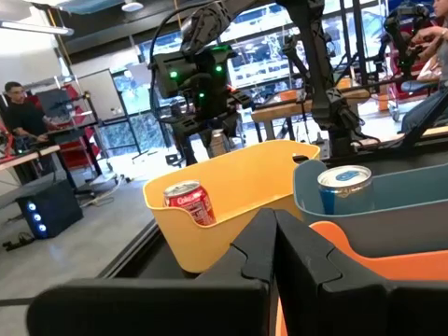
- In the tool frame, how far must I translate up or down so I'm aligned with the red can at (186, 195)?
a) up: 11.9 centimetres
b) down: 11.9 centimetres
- b) down: 11.9 centimetres
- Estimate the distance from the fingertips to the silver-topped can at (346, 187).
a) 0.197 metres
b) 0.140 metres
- a) 0.197 metres
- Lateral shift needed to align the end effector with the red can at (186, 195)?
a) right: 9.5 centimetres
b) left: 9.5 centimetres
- b) left: 9.5 centimetres
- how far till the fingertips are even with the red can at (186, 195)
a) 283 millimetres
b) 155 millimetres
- a) 283 millimetres
